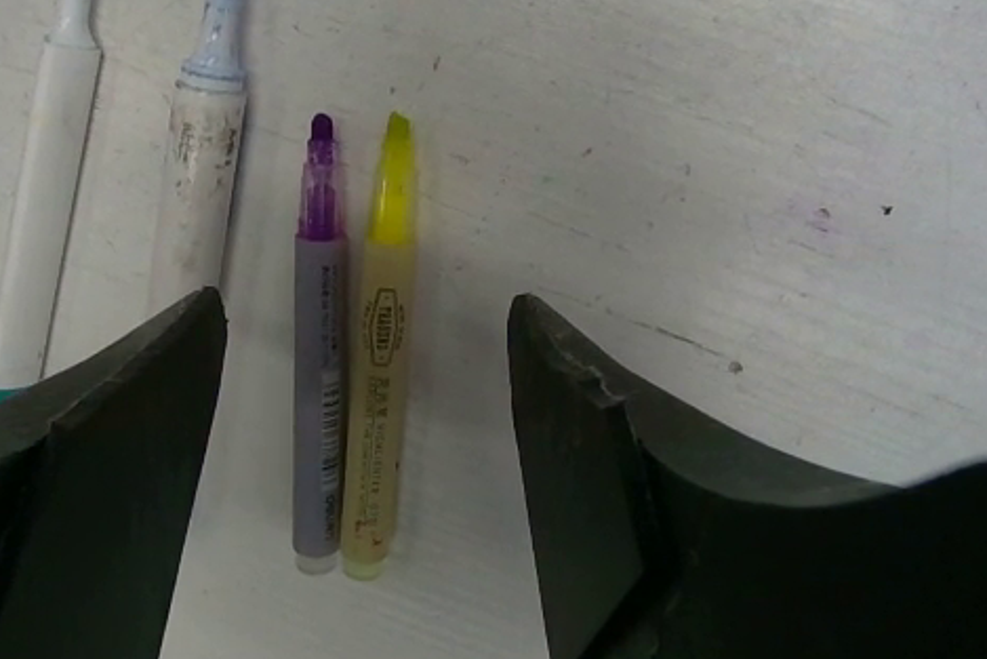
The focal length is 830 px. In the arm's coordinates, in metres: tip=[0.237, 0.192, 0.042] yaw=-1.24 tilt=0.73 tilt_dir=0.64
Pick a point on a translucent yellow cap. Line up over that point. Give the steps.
Translucent yellow cap: pixel (394, 180)
Spot straight below the gripper: (395, 283)
Gap right in the image ~ 0.000 m
Gap up in the image ~ 0.021 m
Image right, in the arm's axes = (cos(yaw), sin(yaw)) = (cos(-1.24), sin(-1.24)) = (0.325, -0.946)
Image up, in the arm's axes = (-sin(yaw), cos(yaw)) = (0.946, 0.325)
Move = gap right * image right + gap up * image up = 0.000 * (0.325, -0.946) + 0.021 * (0.946, 0.325) = (0.020, 0.007) m
Target = tip + move = (0.237, 0.192) + (0.020, 0.007) = (0.257, 0.199) m
Distance to move = sqrt(0.020**2 + 0.007**2) = 0.021 m
Already lined up (within 0.02 m)? 0.021 >= 0.02, so no
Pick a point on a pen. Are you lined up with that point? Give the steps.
Pen: pixel (381, 346)
Spot straight below the gripper: (395, 283)
Gap right in the image ~ -0.003 m
Gap up in the image ~ -0.014 m
Image right, in the arm's axes = (cos(yaw), sin(yaw)) = (cos(-1.24), sin(-1.24)) = (0.325, -0.946)
Image up, in the arm's axes = (-sin(yaw), cos(yaw)) = (0.946, 0.325)
Move = gap right * image right + gap up * image up = -0.003 * (0.325, -0.946) + (-0.014) * (0.946, 0.325) = (-0.014, -0.002) m
Target = tip + move = (0.237, 0.192) + (-0.014, -0.002) = (0.223, 0.190) m
Distance to move = sqrt((-0.014)**2 + (-0.002)**2) = 0.014 m
Lined up (within 0.02 m)? 0.014 < 0.02, so yes
